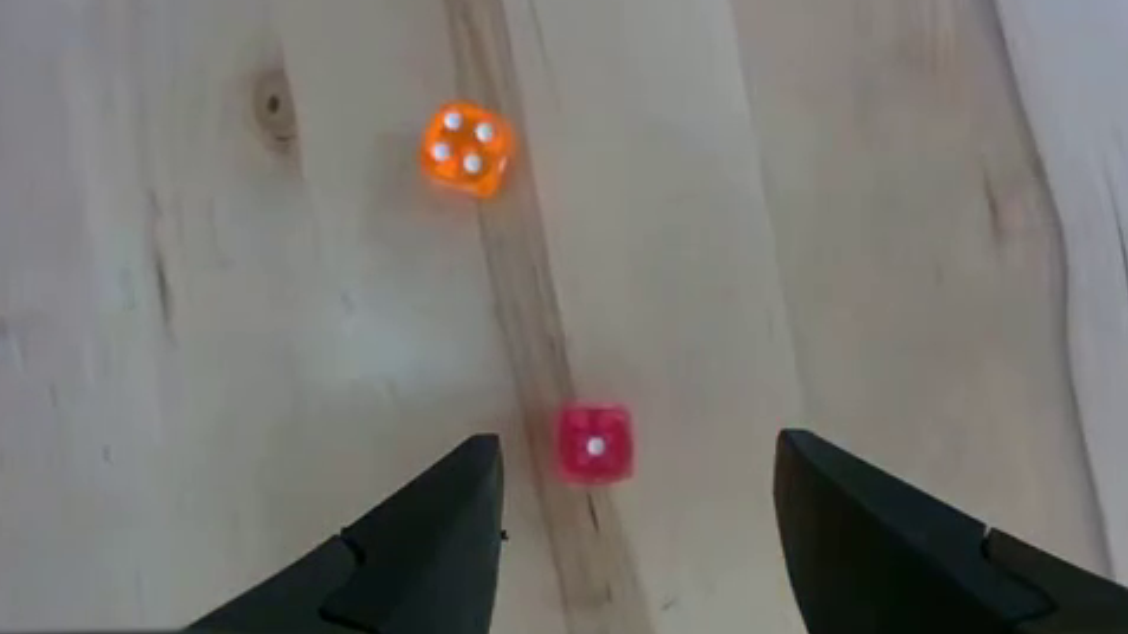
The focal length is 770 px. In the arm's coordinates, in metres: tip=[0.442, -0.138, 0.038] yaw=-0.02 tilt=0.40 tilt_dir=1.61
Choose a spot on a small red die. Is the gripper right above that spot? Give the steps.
Small red die: pixel (594, 436)
Going straight down, the gripper lands at: (642, 450)
Gap right in the picture ≈ -0.009 m
Gap up in the picture ≈ 0.004 m
Picture right, in the arm's axes = (cos(yaw), sin(yaw)) = (cos(-0.02), sin(-0.02)) = (1.000, -0.020)
Picture up, in the arm's axes = (-sin(yaw), cos(yaw)) = (0.020, 1.000)
Move = gap right × picture right + gap up × picture up = -0.009 × (1.000, -0.020) + 0.004 × (0.020, 1.000) = (-0.009, 0.004) m
Target = tip + move = (0.442, -0.138) + (-0.009, 0.004) = (0.433, -0.134) m
Length of the move = √((-0.009)² + 0.004²) = 0.010 m
Lined up (within 0.02 m)? 0.010 < 0.02, so yes
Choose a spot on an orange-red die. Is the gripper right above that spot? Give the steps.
Orange-red die: pixel (469, 136)
Going straight down, the gripper lands at: (642, 450)
Gap right in the picture ≈ -0.032 m
Gap up in the picture ≈ 0.057 m
Picture right, in the arm's axes = (cos(yaw), sin(yaw)) = (cos(-0.02), sin(-0.02)) = (1.000, -0.020)
Picture up, in the arm's axes = (-sin(yaw), cos(yaw)) = (0.020, 1.000)
Move = gap right × picture right + gap up × picture up = -0.032 × (1.000, -0.020) + 0.057 × (0.020, 1.000) = (-0.031, 0.058) m
Target = tip + move = (0.442, -0.138) + (-0.031, 0.058) = (0.411, -0.080) m
Length of the move = √((-0.031)² + 0.058²) = 0.066 m
Lined up (within 0.02 m)? 0.066 ≥ 0.02, so no
